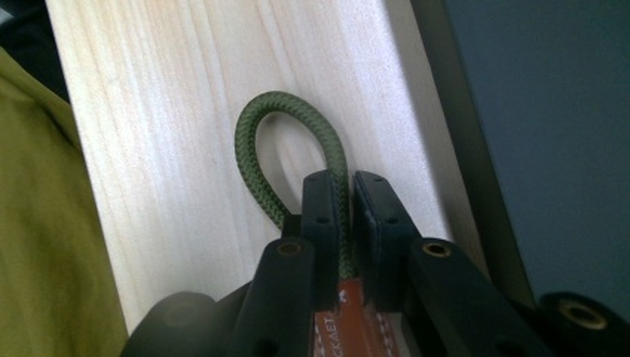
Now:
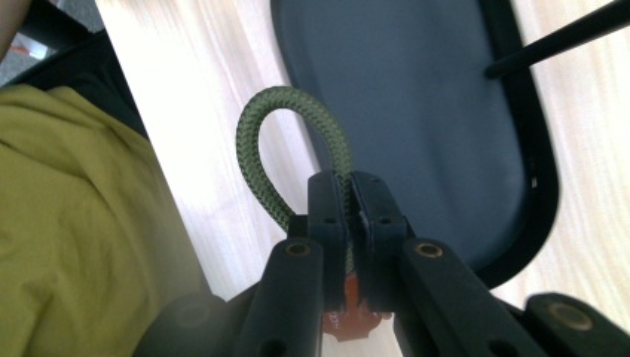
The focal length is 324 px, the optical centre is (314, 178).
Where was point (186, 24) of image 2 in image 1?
out of view
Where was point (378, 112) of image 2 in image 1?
[612, 57]
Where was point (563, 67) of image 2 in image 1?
out of view
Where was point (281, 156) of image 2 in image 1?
[360, 158]
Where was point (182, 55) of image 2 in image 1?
out of view
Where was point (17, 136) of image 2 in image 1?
out of view
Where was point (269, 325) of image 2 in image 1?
on the gripper
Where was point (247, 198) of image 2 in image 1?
hidden
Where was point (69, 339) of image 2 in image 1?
out of view
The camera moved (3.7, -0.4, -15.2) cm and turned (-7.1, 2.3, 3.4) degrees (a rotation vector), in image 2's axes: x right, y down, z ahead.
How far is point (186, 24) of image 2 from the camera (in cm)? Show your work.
Same point in image 1: out of view, so can't triangulate
Depth ≈ 25.6 cm
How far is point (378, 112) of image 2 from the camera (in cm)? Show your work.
Same point in image 1: (612, 57)
Lens distortion: small
Without the rotation = (612, 57) rotated by (7.1, -2.3, -3.4) degrees = (596, -4)
Shift in x = 596 - 378 = 218 px
Pixels from centre = 596 - 314 = 282 px
Depth = (focal length × move right - pixels from centre × move ahead) / shift = (324 × 3.7 - 282 × (-15.2)) / 218 = (1198.8 - (-4286.4)) / 218 = 5485.2 / 218 = 25.2 cm
